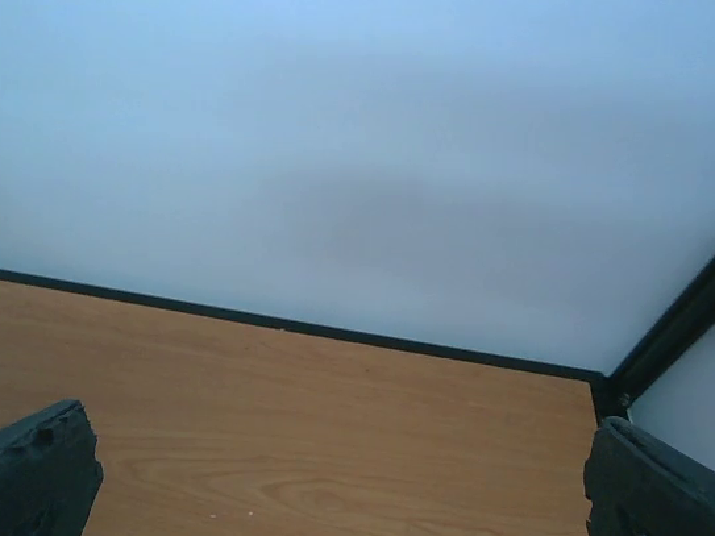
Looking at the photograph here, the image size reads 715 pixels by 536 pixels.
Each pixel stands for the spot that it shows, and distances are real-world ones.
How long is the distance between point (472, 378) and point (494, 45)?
1.256ft

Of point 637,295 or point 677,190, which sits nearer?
point 677,190

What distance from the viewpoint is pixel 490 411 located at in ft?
1.955

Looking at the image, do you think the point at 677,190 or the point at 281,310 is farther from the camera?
the point at 281,310

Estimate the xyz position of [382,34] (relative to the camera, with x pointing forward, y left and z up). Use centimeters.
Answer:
(39.4, -1.9, 18.0)

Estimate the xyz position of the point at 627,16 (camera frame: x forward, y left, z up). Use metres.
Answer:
(0.362, -0.190, 0.177)

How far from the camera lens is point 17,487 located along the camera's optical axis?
73 millimetres

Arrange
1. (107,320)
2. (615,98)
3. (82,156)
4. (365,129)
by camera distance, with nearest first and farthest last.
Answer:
(615,98) < (365,129) < (82,156) < (107,320)

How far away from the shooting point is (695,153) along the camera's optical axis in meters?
0.431

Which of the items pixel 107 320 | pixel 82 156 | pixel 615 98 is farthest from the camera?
pixel 107 320

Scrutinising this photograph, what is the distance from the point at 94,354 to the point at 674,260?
63.7cm

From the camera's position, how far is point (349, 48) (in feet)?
1.328

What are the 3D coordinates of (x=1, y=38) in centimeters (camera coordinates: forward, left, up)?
(43.8, 31.7, 20.4)

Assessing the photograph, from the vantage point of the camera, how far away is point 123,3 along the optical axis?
40.1 cm

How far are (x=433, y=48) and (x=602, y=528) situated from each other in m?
0.374

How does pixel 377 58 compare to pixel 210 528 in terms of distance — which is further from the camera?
pixel 210 528

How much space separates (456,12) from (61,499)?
1.273 ft

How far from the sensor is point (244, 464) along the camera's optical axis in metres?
0.527

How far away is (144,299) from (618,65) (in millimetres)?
588

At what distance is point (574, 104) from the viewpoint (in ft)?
1.361

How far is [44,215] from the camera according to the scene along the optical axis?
600 mm

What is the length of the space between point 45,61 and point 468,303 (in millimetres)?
496

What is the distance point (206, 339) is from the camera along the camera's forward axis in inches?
24.60
